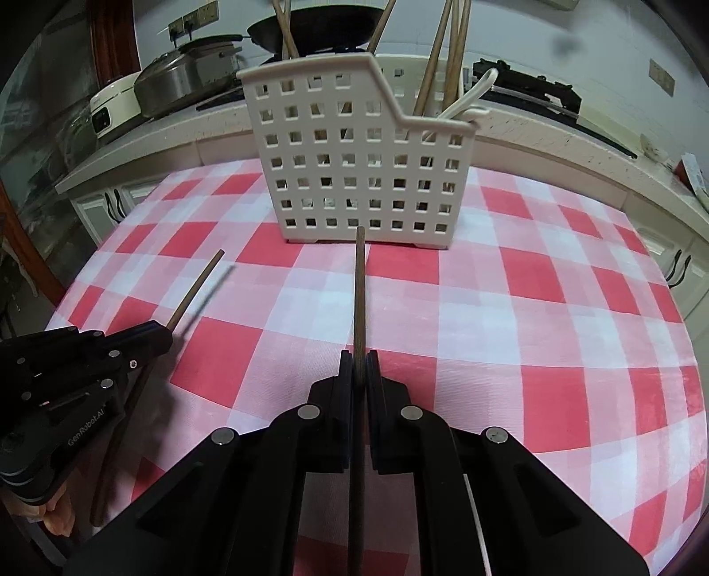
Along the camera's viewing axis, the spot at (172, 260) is 23.0 centimetres out.
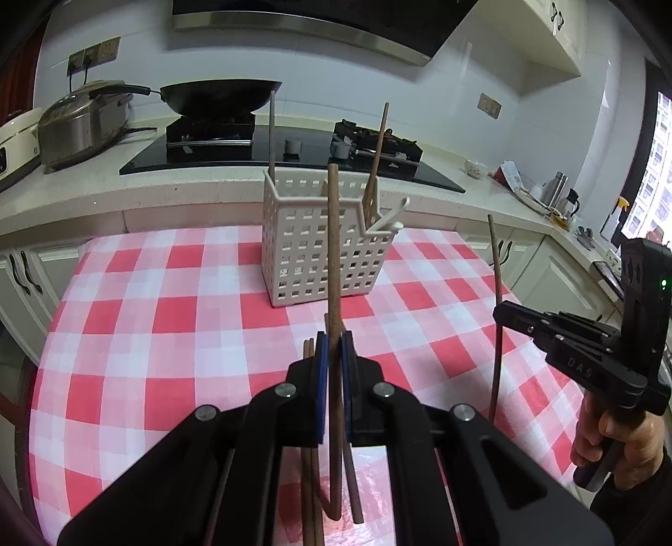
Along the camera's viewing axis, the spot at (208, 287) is 31.4 centimetres out.
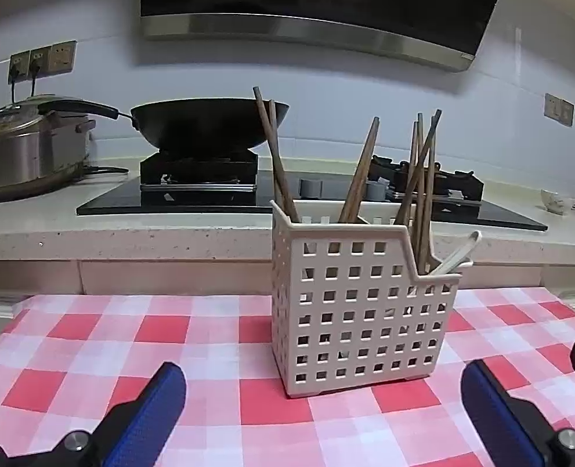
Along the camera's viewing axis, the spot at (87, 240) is 39.0 centimetres out.
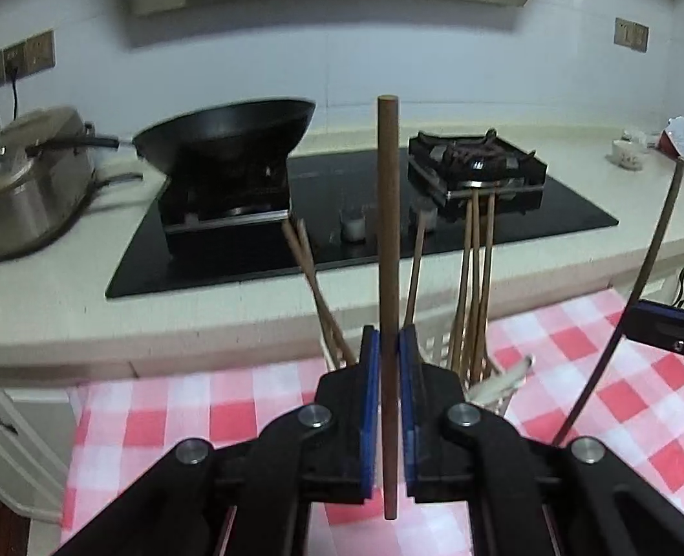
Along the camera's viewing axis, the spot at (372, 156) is 83.9 centimetres out.
